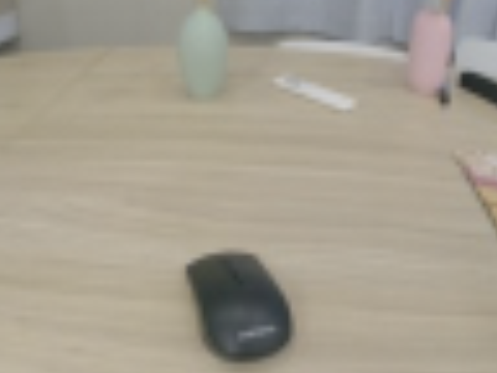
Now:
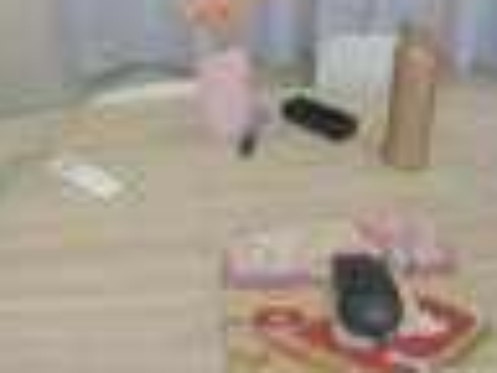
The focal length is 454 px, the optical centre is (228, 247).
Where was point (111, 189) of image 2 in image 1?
[345, 103]
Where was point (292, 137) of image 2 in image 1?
[471, 101]
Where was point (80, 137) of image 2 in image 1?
[284, 67]
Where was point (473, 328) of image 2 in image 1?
out of view
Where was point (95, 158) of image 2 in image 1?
[310, 83]
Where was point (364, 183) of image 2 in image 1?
out of view
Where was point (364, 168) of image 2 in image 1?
out of view
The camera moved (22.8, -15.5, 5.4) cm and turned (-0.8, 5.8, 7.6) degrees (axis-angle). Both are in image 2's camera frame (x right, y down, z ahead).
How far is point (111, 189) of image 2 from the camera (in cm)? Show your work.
In image 1: (345, 103)
Lens distortion: too large to triangulate
Estimated depth ≈ 57.2 cm
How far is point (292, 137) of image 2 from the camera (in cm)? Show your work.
In image 1: (471, 101)
Lens distortion: too large to triangulate
Estimated depth ≈ 68.3 cm
